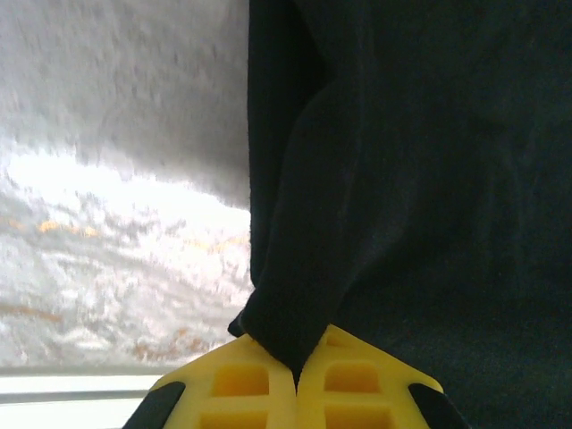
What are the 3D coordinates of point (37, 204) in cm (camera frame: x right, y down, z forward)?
(-9.4, -0.4, 12.9)

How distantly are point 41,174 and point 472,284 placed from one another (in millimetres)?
214

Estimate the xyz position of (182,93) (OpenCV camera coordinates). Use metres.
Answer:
(-0.039, -0.044, 0.128)

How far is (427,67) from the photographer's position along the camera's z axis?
0.501ft

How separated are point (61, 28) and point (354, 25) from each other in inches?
3.78

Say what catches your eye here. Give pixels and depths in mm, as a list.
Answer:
- black t-shirt [402,179]: 167 mm

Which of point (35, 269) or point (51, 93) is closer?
point (51, 93)

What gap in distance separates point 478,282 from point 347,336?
0.15 metres

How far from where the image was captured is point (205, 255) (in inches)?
6.30

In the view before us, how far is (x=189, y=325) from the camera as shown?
0.17 metres

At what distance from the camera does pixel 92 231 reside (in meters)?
0.14

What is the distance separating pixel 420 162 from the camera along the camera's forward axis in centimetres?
16.9

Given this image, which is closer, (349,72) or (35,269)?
(349,72)

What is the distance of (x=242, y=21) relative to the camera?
124 mm

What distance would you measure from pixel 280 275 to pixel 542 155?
0.19 meters

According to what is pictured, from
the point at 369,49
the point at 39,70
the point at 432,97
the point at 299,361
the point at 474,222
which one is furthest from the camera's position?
the point at 474,222

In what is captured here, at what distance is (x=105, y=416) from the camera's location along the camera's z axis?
182 mm

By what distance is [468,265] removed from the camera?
0.20m
